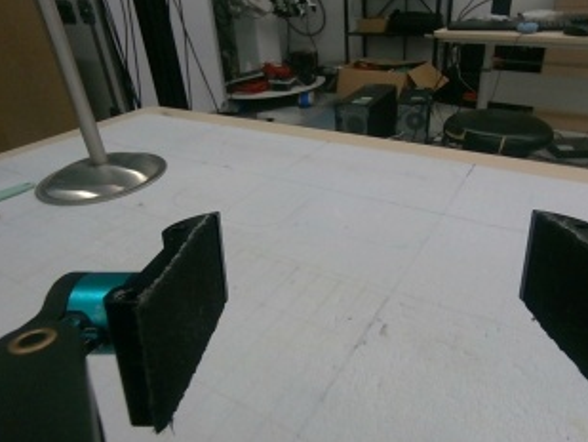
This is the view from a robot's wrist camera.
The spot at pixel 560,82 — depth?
It's 171.8 centimetres away.

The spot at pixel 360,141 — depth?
It's 56.9 centimetres away.

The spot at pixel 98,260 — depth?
It's 37.4 centimetres away.

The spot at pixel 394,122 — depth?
It's 199.2 centimetres away.

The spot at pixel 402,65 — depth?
It's 290.5 centimetres away.

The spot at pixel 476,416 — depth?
It's 21.0 centimetres away.

